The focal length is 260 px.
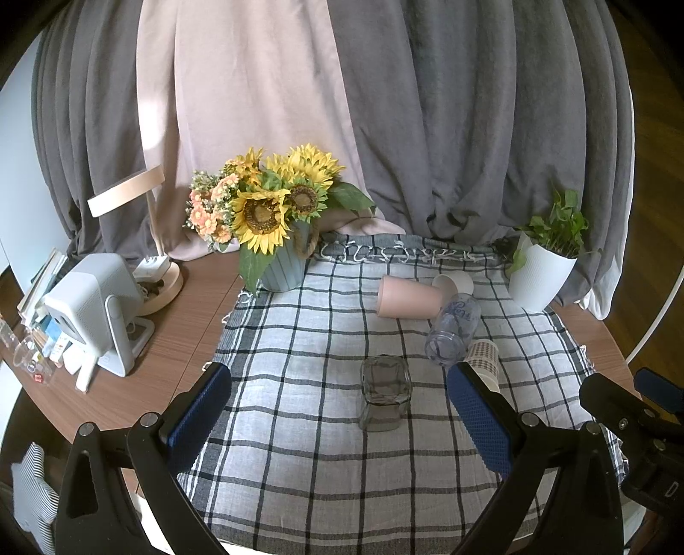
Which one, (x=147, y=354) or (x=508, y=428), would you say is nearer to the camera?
(x=508, y=428)

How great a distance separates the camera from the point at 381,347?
412 mm

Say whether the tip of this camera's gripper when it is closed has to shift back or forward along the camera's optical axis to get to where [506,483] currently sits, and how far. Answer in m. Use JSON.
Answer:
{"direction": "back", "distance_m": 0.089}

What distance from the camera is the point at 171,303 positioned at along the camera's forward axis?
0.50 meters

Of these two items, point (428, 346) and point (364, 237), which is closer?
point (428, 346)

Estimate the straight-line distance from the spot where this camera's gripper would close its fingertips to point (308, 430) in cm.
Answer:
23.1

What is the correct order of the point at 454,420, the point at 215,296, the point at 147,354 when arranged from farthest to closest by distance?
the point at 215,296 → the point at 147,354 → the point at 454,420

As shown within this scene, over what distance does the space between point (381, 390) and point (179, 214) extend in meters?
0.67

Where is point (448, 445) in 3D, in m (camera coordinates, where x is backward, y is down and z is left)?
(-0.277, 0.203, -0.143)

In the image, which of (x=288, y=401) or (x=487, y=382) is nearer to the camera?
(x=487, y=382)

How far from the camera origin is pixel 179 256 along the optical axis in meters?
0.63

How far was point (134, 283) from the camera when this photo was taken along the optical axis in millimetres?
360

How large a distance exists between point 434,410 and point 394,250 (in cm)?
37.9

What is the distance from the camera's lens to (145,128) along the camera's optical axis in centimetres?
40.2

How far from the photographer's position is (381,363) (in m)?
0.29

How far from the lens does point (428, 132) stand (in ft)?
1.41

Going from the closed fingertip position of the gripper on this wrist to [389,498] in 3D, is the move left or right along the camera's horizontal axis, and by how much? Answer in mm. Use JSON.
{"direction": "right", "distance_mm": 59}

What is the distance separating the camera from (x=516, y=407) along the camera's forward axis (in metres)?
0.30

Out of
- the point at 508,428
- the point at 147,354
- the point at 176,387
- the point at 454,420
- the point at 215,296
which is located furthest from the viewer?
the point at 215,296

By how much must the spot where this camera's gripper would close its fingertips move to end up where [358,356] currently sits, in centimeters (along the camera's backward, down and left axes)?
(-26.8, 6.9, -3.1)

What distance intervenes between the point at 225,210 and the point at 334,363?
0.897 ft

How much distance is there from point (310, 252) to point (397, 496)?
424 mm

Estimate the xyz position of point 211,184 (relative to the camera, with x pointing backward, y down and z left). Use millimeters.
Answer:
(-339, -158, 191)

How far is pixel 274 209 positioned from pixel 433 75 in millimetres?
387

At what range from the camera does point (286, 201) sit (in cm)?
34.0

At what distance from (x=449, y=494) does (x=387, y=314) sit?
302mm

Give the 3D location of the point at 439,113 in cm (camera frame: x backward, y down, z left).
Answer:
(-39.1, -33.6, -19.1)
